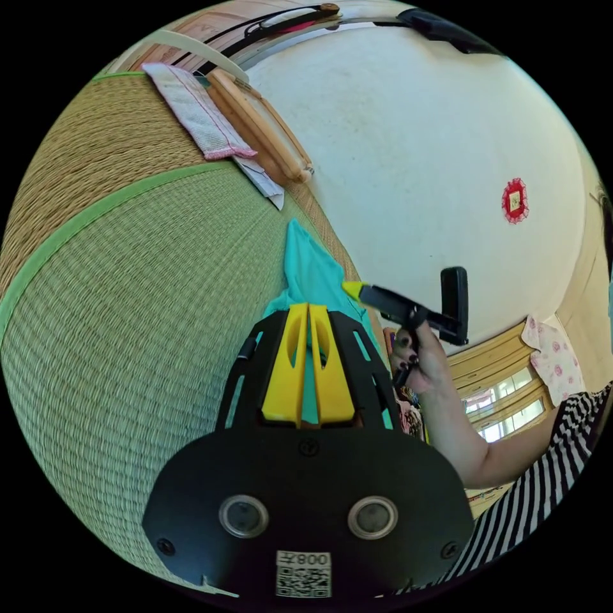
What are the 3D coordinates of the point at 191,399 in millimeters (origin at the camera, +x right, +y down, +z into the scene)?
(-112, 82, 137)

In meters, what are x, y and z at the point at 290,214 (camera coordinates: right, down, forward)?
(-0.062, -0.333, 0.552)

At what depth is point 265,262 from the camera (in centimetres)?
33.4

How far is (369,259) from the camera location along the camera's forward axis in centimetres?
125.7

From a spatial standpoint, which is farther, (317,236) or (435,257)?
(435,257)

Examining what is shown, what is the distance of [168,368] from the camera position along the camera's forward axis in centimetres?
12.8

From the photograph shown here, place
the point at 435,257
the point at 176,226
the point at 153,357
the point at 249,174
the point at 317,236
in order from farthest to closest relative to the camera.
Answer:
the point at 435,257
the point at 317,236
the point at 249,174
the point at 176,226
the point at 153,357

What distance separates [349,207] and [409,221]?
1.363 ft

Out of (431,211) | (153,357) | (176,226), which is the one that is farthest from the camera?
(431,211)

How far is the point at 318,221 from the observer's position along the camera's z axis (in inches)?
33.20

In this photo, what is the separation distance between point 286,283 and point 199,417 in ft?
0.98

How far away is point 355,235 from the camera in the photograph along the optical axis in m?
1.13

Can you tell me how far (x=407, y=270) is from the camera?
1.28 metres

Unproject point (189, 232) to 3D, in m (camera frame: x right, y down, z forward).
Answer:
(-0.156, -0.104, 0.189)

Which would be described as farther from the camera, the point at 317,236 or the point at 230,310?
the point at 317,236

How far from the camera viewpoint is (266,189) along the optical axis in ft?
1.32

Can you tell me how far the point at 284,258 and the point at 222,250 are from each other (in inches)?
7.47

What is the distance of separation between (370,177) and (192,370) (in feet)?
3.87

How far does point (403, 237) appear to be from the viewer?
1.08 m

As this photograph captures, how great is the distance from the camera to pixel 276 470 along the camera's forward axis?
4.1 cm

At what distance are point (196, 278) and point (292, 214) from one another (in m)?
0.49

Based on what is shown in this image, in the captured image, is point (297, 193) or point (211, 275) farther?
point (297, 193)

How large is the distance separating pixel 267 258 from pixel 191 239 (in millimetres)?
171
